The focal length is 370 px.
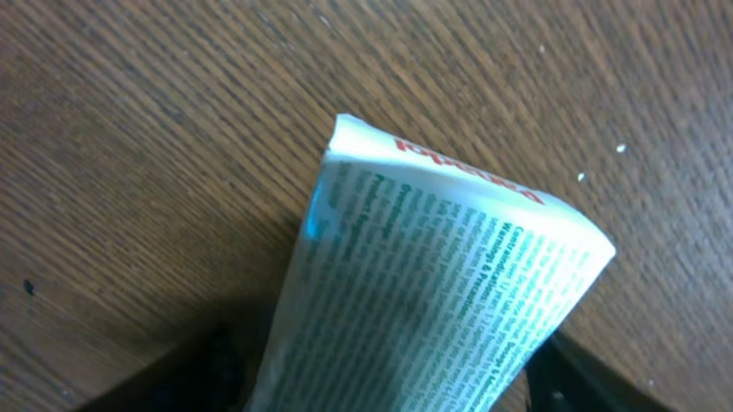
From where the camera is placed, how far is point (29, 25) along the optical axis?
0.07 meters

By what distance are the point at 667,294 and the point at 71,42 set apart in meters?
0.15

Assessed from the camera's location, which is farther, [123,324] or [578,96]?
[123,324]

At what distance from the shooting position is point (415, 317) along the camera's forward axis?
0.207 ft

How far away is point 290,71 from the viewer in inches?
2.98

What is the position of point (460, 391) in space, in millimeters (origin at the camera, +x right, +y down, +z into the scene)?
(18, 35, 69)

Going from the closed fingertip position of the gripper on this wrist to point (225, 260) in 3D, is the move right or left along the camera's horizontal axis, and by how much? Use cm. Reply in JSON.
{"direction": "left", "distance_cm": 3.4}

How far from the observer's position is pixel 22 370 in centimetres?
10.6

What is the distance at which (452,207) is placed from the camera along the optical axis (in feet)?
0.19

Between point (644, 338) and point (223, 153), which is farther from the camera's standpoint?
point (644, 338)

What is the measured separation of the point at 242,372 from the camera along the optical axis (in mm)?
106

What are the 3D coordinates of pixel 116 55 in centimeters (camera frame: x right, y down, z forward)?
(-5.0, -3.0, 7.4)

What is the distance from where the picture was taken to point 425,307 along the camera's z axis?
0.205 ft

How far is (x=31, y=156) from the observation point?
82mm

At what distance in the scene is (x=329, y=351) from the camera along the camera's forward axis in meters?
0.07

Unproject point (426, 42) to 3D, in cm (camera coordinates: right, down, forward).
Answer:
(1.3, -3.2, 7.4)

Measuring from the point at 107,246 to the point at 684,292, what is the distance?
0.15m

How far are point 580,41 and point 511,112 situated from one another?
18 mm

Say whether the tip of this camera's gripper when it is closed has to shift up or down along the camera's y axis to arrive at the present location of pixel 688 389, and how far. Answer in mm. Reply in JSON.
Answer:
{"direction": "down", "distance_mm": 20}

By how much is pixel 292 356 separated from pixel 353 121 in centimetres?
4.7

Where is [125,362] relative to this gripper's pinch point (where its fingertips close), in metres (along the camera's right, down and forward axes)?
(-0.067, 0.010, 0.010)

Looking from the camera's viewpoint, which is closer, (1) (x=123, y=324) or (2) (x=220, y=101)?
(2) (x=220, y=101)

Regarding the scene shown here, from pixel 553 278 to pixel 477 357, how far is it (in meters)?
0.02

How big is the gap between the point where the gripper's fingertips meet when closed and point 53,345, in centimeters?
8.6

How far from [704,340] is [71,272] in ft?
0.56
